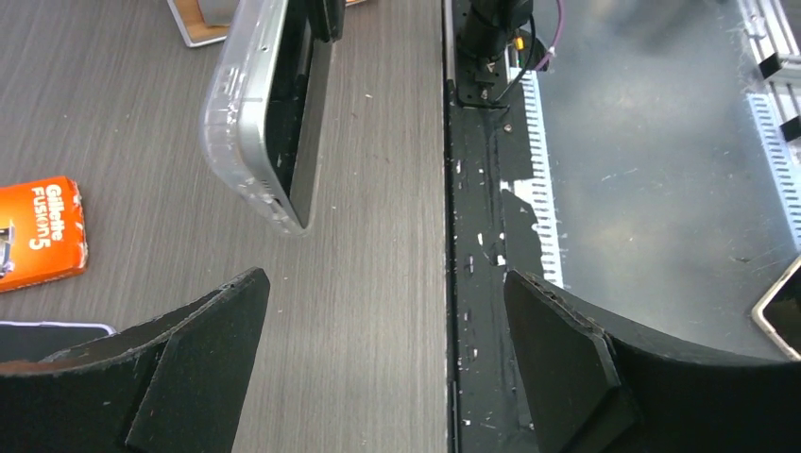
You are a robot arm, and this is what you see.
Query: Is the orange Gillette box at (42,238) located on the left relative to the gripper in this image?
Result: yes
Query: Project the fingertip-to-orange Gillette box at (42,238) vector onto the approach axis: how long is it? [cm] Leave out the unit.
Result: 16.3
